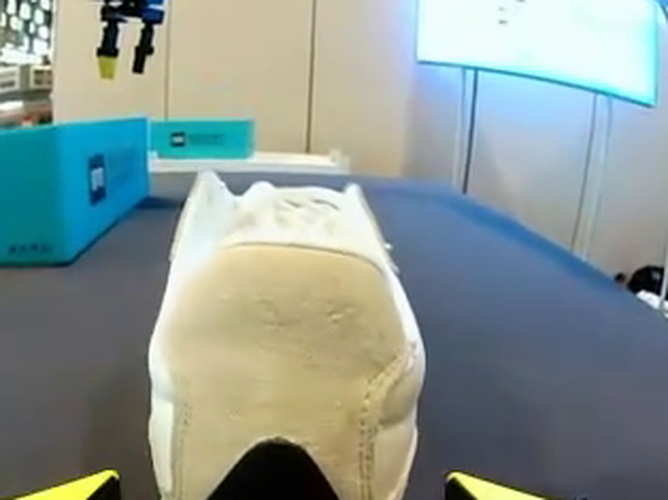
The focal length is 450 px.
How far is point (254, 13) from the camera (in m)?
1.928
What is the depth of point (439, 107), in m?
1.976
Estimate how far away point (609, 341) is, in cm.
31.2
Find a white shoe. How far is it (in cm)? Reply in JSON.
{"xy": [286, 337], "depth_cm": 8.6}
